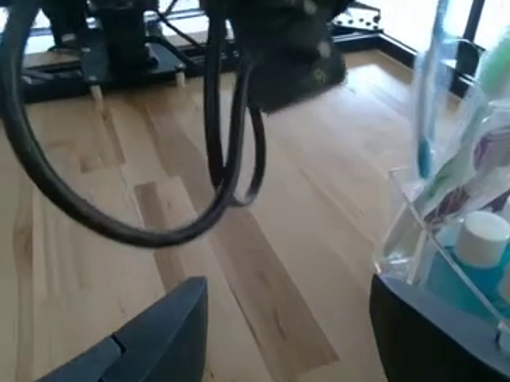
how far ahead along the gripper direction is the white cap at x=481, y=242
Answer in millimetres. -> 108
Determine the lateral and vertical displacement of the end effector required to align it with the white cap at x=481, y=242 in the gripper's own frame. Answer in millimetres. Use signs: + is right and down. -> [101, 36]
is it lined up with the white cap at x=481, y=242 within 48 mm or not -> no
